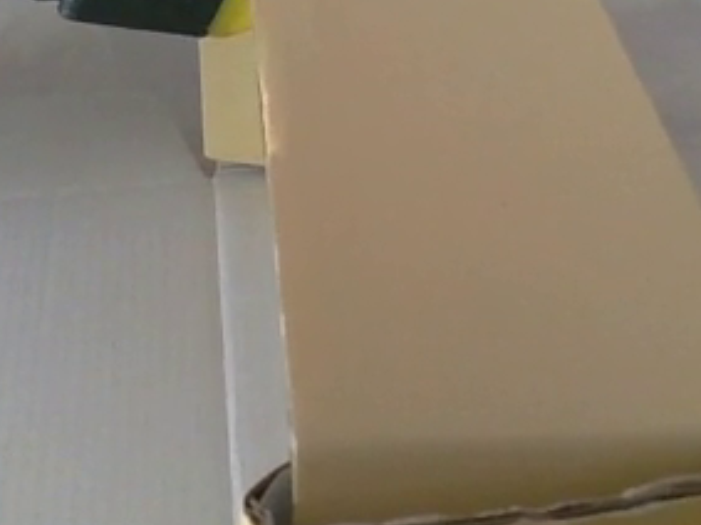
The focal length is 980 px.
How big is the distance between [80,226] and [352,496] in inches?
10.20

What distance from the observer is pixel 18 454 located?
24.9 centimetres

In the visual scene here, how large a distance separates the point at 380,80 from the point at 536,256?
22 millimetres

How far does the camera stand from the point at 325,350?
0.225ft

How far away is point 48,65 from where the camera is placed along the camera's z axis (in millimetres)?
369

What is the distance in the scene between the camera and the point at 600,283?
76 mm

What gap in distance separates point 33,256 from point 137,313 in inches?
1.74

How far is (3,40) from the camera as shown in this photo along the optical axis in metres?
0.383

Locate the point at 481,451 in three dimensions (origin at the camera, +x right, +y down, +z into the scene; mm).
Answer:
(9, 13, 65)

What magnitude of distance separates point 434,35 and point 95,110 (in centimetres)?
27.7

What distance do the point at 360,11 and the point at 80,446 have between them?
187 millimetres

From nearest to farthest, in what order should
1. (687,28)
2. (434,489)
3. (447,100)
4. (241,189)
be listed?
(434,489), (447,100), (241,189), (687,28)

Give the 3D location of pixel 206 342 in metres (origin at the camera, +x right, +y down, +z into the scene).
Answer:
(-0.040, 0.023, 0.271)

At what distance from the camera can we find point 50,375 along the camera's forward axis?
0.266 m

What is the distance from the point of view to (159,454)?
246mm

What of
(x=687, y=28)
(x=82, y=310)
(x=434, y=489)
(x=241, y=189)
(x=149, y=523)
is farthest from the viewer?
(x=687, y=28)

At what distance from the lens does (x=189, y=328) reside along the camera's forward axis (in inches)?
10.86

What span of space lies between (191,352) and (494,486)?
0.210 metres

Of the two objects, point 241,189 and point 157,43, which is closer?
point 241,189

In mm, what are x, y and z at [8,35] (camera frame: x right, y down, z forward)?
(-136, -90, 386)

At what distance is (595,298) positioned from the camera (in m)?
0.075

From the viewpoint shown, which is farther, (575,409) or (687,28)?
(687,28)

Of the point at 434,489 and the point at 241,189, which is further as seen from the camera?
the point at 241,189
